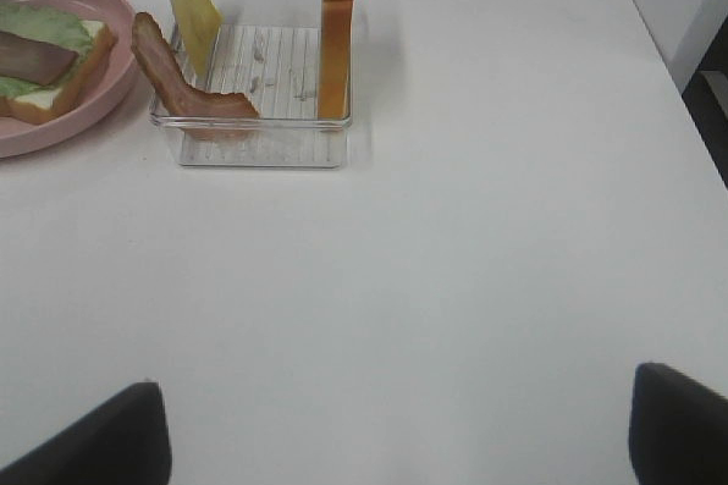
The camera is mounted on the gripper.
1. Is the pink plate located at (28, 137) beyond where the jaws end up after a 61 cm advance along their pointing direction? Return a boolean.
False
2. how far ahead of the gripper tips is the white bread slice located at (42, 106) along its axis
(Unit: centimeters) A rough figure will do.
35 cm
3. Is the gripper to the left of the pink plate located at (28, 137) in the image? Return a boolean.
False
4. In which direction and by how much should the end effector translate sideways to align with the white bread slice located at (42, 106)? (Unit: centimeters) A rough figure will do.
Left 24 cm
